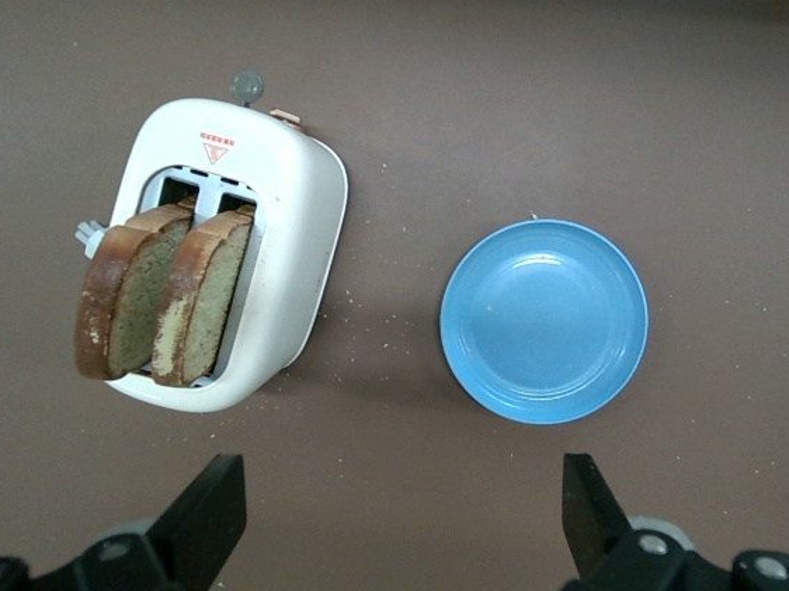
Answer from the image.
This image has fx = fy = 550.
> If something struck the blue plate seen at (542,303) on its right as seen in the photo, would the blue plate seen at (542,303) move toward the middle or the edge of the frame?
the middle
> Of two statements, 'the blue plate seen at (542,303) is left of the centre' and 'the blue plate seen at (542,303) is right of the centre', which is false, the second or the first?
the first
